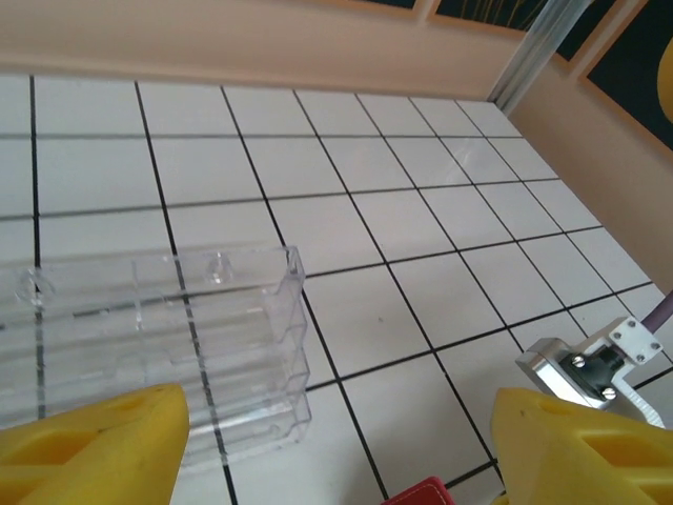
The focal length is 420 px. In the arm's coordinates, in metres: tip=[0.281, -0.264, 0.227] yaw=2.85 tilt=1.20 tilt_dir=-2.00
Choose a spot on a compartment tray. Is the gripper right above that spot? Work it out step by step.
Compartment tray: at (159, 315)
Where the gripper would land: below the image
Gap right in the image ≈ -0.072 m
Gap up in the image ≈ 0.139 m
Image right, in the arm's axes = (cos(yaw), sin(yaw)) = (cos(2.85), sin(2.85)) = (-0.958, 0.287)
Image up, in the arm's axes = (-sin(yaw), cos(yaw)) = (-0.287, -0.958)
Move = gap right × image right + gap up × image up = -0.072 × (-0.958, 0.287) + 0.139 × (-0.287, -0.958) = (0.029, -0.154) m
Target = tip + move = (0.281, -0.264) + (0.029, -0.154) = (0.310, -0.418) m
Length of the move = √(0.029² + (-0.154)²) = 0.157 m
Lined up (within 0.02 m)? 0.157 ≥ 0.02, so no
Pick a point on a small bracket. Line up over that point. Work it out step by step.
Small bracket: at (589, 369)
Where the gripper would land: below the image
Gap right in the image ≈ 0.149 m
Gap up in the image ≈ 0.055 m
Image right, in the arm's axes = (cos(yaw), sin(yaw)) = (cos(2.85), sin(2.85)) = (-0.958, 0.287)
Image up, in the arm's axes = (-sin(yaw), cos(yaw)) = (-0.287, -0.958)
Move = gap right × image right + gap up × image up = 0.149 × (-0.958, 0.287) + 0.055 × (-0.287, -0.958) = (-0.159, -0.010) m
Target = tip + move = (0.281, -0.264) + (-0.159, -0.010) = (0.122, -0.274) m
Length of the move = √((-0.159)² + (-0.010)²) = 0.159 m
Lined up to begin with (within 0.02 m)? 0.159 ≥ 0.02, so no
